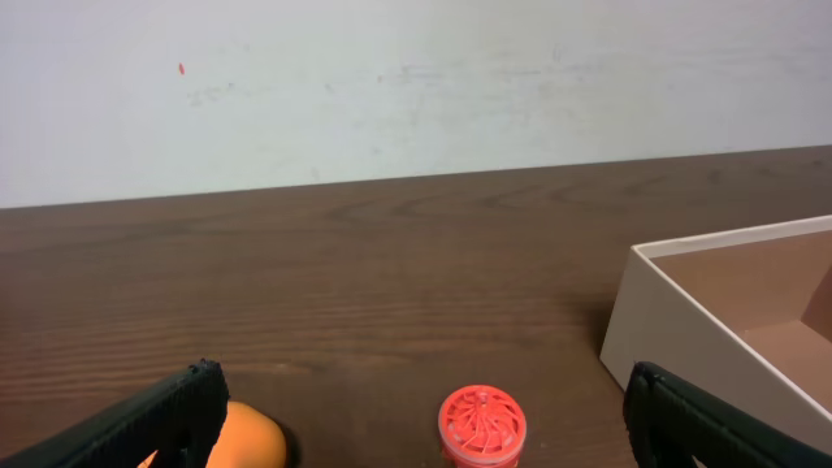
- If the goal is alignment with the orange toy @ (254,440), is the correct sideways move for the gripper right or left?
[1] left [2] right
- [1]
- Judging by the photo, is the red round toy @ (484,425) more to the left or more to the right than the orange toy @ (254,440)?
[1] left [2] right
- [2]
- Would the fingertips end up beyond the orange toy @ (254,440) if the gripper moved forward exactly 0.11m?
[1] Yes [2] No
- [1]
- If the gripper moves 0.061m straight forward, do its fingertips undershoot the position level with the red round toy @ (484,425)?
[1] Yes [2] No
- [1]
